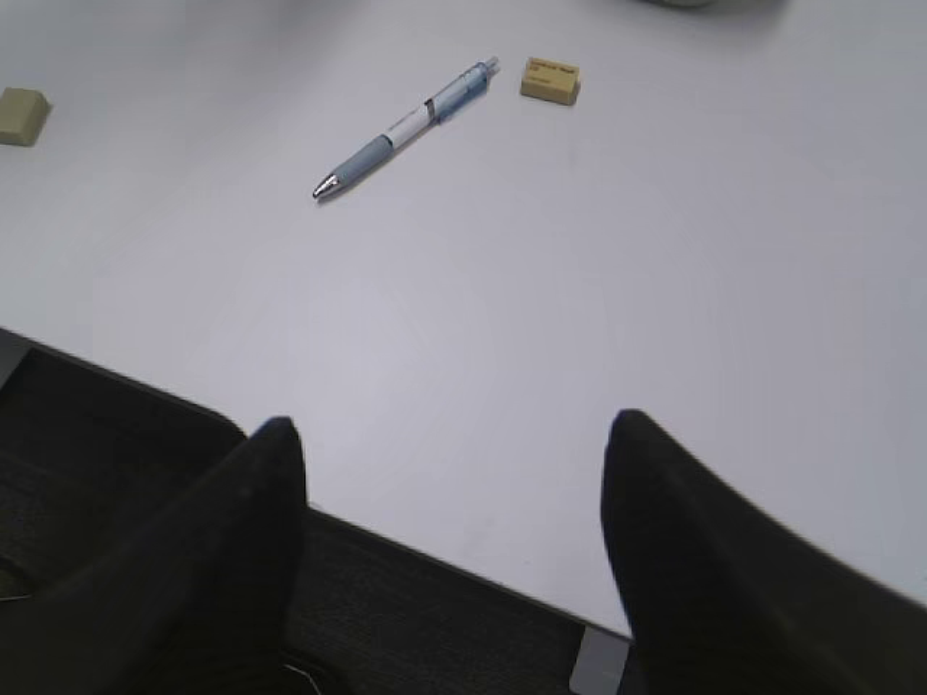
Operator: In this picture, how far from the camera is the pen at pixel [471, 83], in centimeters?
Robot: Looks like 42.5 centimeters.
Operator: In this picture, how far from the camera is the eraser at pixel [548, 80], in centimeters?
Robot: Looks like 42.4 centimeters.
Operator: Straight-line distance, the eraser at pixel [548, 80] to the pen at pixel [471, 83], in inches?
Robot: Close to 1.8 inches.
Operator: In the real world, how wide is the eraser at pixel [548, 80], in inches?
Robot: Somewhere near 0.9 inches.
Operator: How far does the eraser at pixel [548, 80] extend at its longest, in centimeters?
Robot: Somewhere around 3.3 centimeters.
